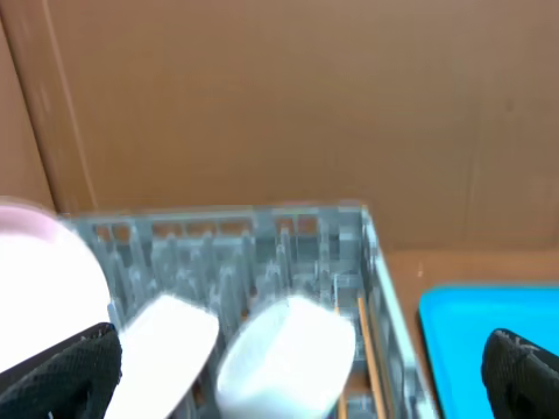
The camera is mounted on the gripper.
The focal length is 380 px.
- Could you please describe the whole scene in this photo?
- A grey plastic rack holds several white, dish-like items, with a large pale rounded item at the left edge. A bright blue tray-like object lies to the right, and a plain brown panel fills the background. Two dark gripper fingertips show at the lower left and right edges, and the image is somewhat blurry.
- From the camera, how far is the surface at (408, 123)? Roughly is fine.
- 55 cm
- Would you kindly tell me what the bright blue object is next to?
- The bright blue object is next to the grey rack, on its right side.
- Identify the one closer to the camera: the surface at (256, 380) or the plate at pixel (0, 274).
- the surface at (256, 380)
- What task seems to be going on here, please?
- Handling dishes at a rack
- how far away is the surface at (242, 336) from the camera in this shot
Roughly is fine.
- 31 cm
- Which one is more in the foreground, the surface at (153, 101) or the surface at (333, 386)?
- the surface at (333, 386)
